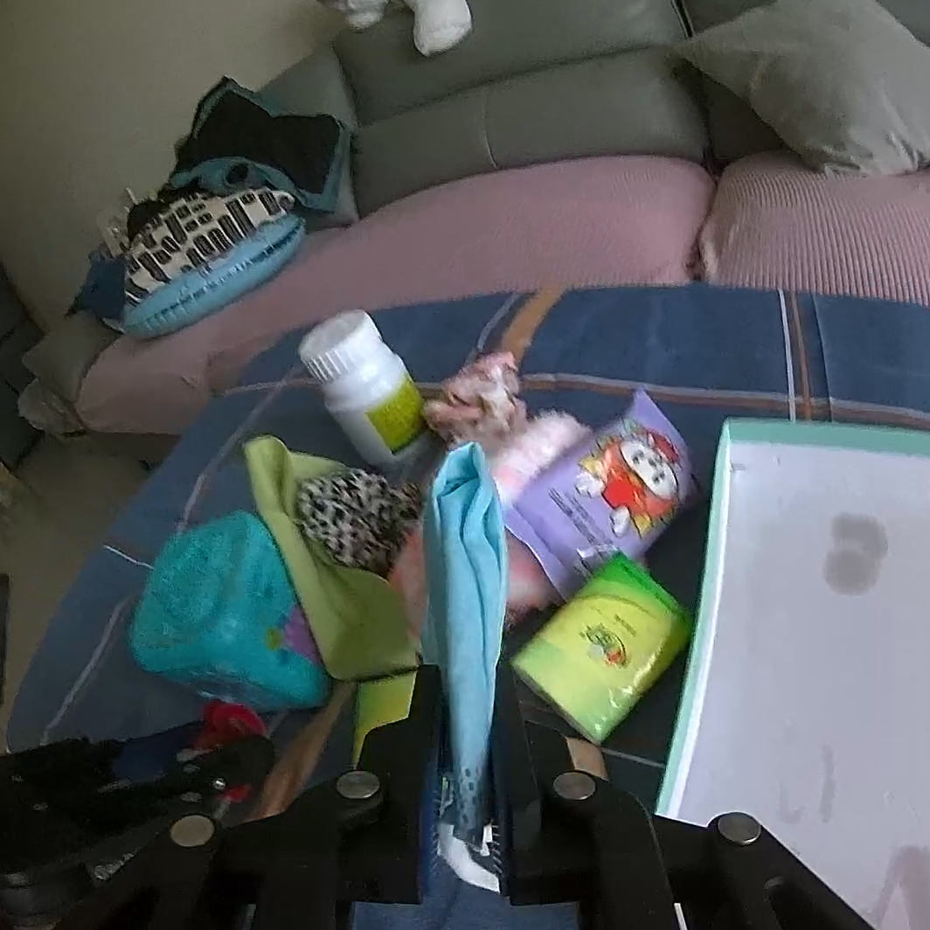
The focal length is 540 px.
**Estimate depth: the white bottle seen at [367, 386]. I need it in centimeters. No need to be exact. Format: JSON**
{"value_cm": 32}

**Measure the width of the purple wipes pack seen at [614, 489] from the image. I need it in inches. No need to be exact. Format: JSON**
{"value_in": 2}

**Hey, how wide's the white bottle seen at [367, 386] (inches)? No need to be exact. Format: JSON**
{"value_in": 2}

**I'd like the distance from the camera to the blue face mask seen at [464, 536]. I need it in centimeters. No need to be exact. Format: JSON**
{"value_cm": 12}

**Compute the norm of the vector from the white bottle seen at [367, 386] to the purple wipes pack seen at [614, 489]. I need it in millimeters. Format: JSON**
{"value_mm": 167}

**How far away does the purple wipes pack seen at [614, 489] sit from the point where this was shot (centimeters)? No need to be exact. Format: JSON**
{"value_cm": 23}

